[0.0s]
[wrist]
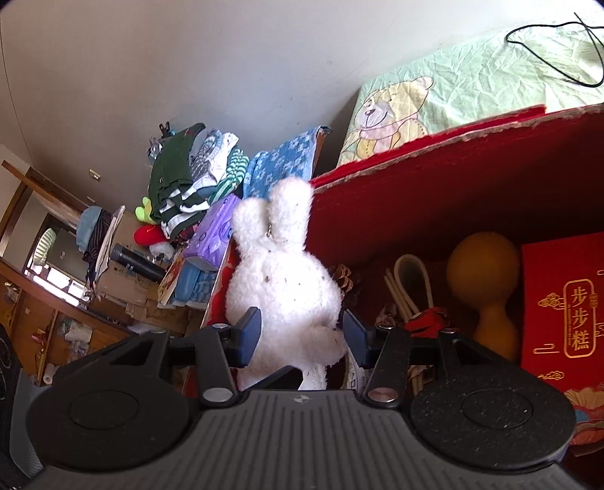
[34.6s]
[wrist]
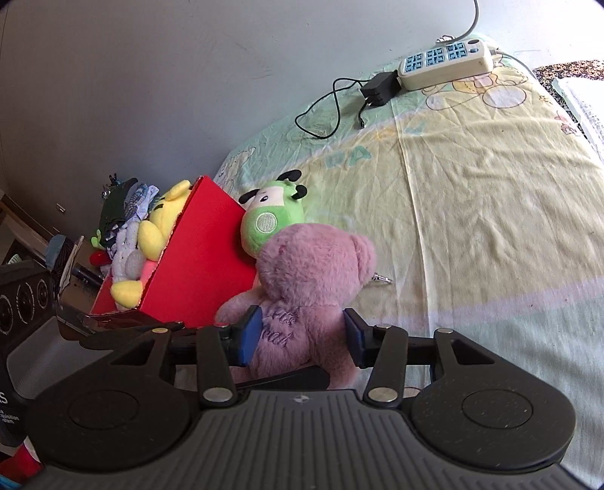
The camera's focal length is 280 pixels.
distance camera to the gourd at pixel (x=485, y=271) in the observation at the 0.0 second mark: 0.15 m
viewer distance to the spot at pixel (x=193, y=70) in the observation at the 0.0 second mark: 0.59 m
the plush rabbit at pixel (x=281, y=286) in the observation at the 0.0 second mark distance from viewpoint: 0.18 m
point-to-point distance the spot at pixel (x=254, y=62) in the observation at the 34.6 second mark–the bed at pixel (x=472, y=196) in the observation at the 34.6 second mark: 0.60 m
